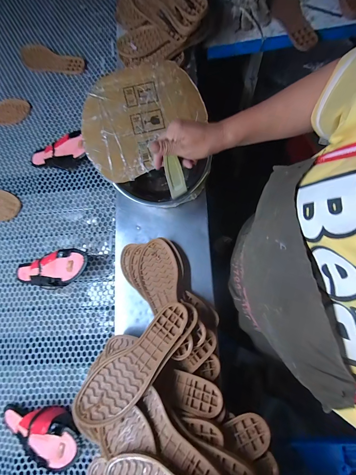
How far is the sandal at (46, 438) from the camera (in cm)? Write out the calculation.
Edge pixels: (6, 426), (75, 426)
Actual size ≈ 15.5 cm
Size in pixels = 75 - 6 = 69 px
Focal length ≈ 210 px
Distance from the camera = focal length · actual size / size in pixels = 210 · 15.5 / 69 = 47.2 cm
